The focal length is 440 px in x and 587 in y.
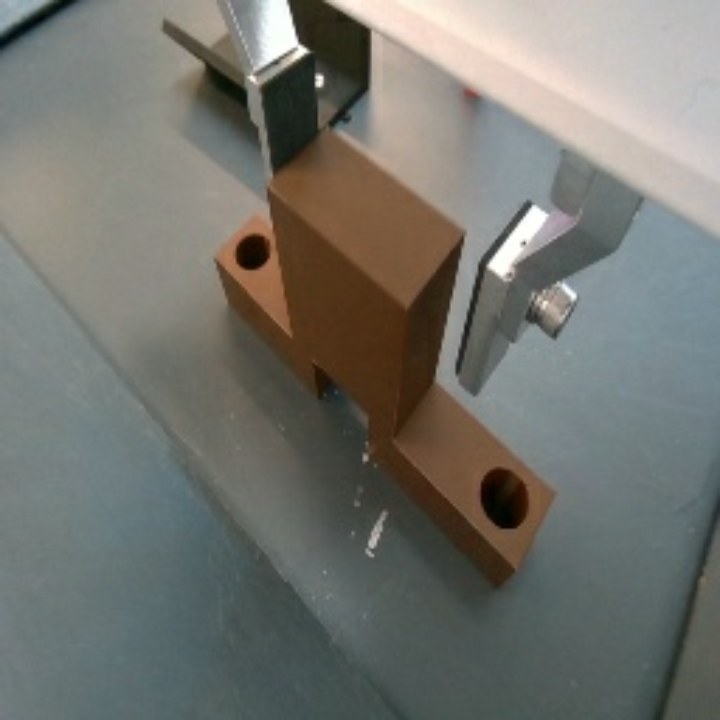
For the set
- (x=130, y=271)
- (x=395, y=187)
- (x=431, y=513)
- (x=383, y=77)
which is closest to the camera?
(x=395, y=187)

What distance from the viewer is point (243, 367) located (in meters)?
0.236

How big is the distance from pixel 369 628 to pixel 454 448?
0.221 ft

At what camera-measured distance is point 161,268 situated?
264 mm

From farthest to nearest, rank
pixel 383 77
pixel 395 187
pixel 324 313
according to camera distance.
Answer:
pixel 383 77
pixel 324 313
pixel 395 187

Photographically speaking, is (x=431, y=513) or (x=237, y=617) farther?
(x=431, y=513)

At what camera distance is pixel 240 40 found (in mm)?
130

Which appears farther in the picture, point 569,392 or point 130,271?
point 130,271

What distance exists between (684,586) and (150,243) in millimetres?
310

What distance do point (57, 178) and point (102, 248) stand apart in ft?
0.219

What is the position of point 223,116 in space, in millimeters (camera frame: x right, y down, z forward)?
(-94, -133, 318)

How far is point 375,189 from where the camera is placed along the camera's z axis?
0.471 ft

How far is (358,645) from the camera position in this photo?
0.182 meters

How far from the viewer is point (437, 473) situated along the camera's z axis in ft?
0.588

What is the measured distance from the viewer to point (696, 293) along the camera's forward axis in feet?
0.813

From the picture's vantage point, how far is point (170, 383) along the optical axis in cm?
23.3

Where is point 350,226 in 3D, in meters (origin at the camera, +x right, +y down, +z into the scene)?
(-0.001, -0.031, 0.138)

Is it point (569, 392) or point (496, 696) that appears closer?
point (496, 696)

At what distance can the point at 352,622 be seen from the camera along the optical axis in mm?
185

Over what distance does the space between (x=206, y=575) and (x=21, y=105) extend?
0.328 meters

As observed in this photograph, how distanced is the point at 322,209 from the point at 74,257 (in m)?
0.207

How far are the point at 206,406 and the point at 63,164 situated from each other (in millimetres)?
189

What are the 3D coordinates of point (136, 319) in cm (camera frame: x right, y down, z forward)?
(-12.3, -1.7, 25.0)
